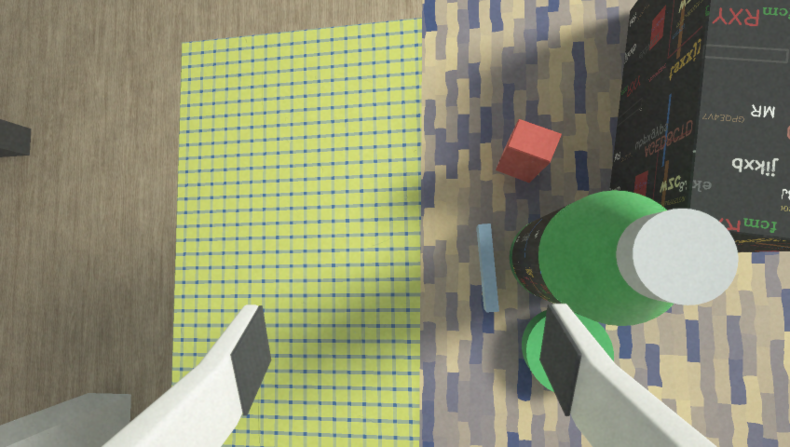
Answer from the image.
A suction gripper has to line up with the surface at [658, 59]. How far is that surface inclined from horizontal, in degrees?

about 90 degrees

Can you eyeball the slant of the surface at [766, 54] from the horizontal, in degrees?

about 0 degrees

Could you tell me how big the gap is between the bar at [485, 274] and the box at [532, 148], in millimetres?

about 42 millimetres

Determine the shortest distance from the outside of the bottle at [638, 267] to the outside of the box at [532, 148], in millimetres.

about 28 millimetres

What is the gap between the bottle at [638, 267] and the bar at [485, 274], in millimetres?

about 13 millimetres

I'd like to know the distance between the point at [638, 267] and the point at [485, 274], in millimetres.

about 152 millimetres

